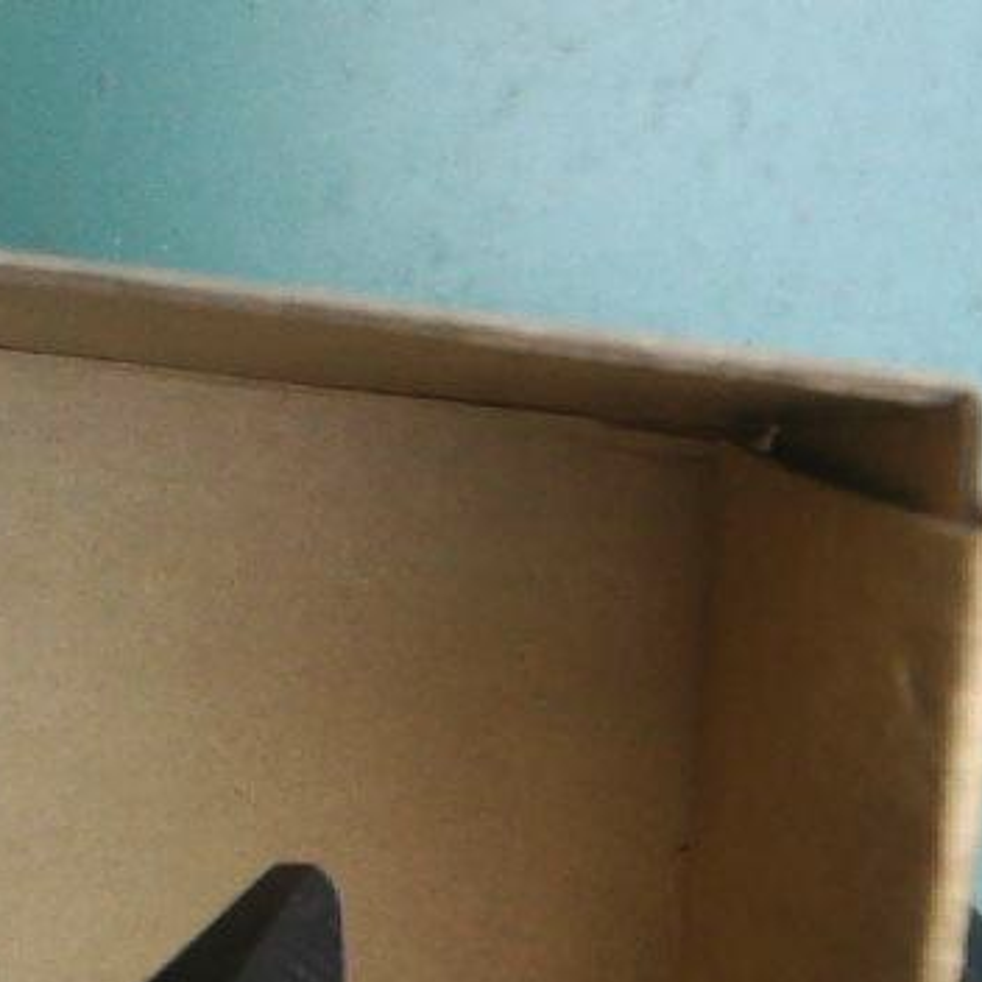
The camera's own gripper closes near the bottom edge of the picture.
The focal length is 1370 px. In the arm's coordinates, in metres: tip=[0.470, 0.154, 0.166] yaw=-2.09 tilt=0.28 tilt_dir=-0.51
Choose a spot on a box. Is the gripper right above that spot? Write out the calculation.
Box: pixel (124, 587)
Where the gripper would land: (599, 802)
Gap right in the image ≈ -0.063 m
Gap up in the image ≈ 0.029 m
Image right, in the arm's axes = (cos(yaw), sin(yaw)) = (cos(-2.09), sin(-2.09)) = (-0.496, -0.868)
Image up, in the arm's axes = (-sin(yaw), cos(yaw)) = (0.868, -0.496)
Move = gap right * image right + gap up * image up = -0.063 * (-0.496, -0.868) + 0.029 * (0.868, -0.496) = (0.056, 0.040) m
New position = tip + move = (0.470, 0.154) + (0.056, 0.040) = (0.526, 0.194) m
Length of the move = sqrt(0.056^2 + 0.040^2) = 0.069 m
Lined up (within 0.02 m)? 0.069 >= 0.02, so no
